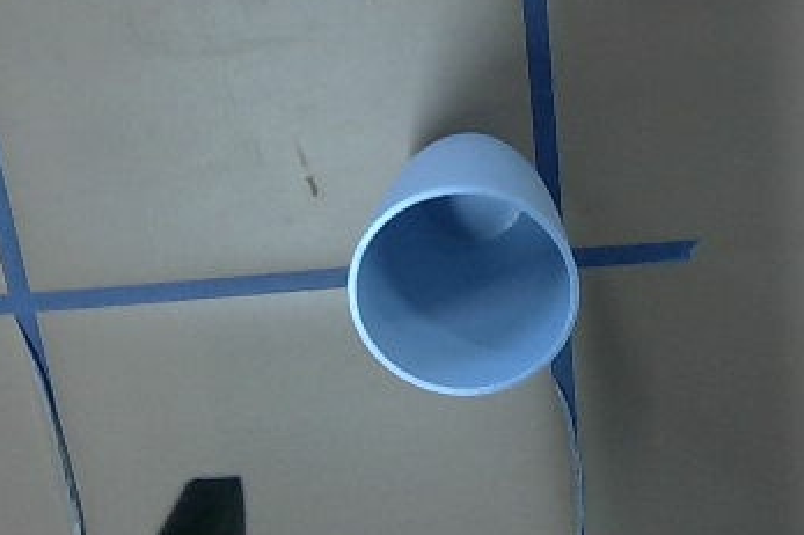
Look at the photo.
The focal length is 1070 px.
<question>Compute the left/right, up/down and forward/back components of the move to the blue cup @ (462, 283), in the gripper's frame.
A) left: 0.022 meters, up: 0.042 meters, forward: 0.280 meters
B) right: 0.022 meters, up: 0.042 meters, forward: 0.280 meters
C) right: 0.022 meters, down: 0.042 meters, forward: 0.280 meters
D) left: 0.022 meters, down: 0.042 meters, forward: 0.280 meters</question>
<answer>D</answer>
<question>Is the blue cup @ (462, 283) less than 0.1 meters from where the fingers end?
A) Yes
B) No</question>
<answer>B</answer>
